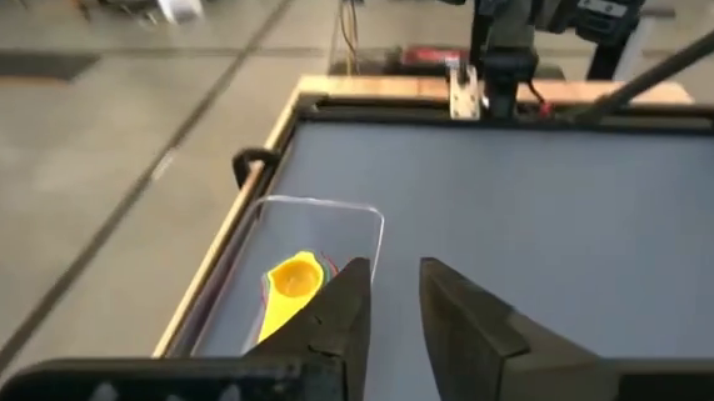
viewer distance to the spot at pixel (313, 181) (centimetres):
64.8
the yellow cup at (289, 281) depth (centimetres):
42.6
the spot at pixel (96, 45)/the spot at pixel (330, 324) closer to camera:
spot at pixel (330, 324)
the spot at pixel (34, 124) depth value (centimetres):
257.6
